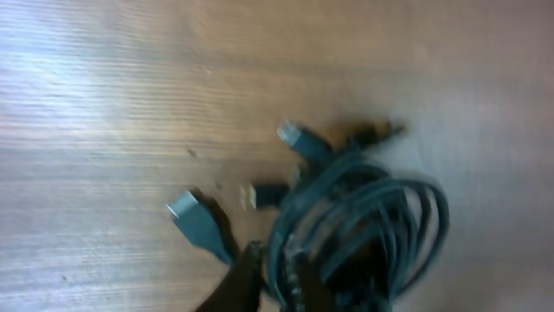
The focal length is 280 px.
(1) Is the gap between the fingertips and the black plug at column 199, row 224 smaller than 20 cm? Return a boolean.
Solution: True
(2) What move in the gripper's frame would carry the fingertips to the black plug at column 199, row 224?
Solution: Left 4.4 cm, down 3.4 cm, forward 5.7 cm
